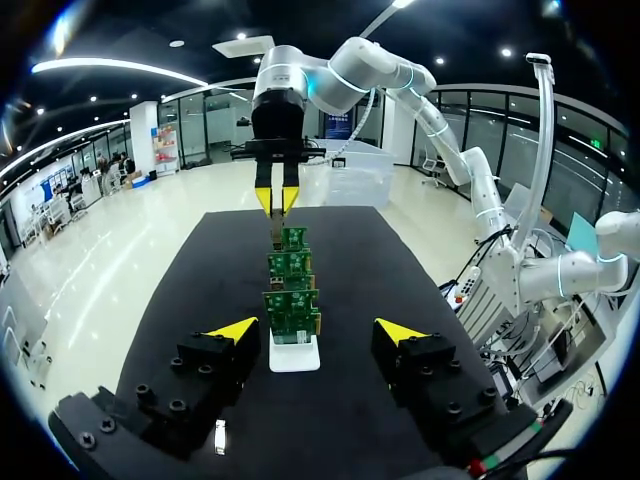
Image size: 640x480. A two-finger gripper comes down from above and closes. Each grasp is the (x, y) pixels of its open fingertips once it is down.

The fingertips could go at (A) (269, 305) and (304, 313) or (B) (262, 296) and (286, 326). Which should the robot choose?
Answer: B

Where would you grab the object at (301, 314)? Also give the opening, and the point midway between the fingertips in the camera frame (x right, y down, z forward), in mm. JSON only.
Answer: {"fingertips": [[260, 310], [324, 306]], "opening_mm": 81, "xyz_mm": [-37, 81, 250]}

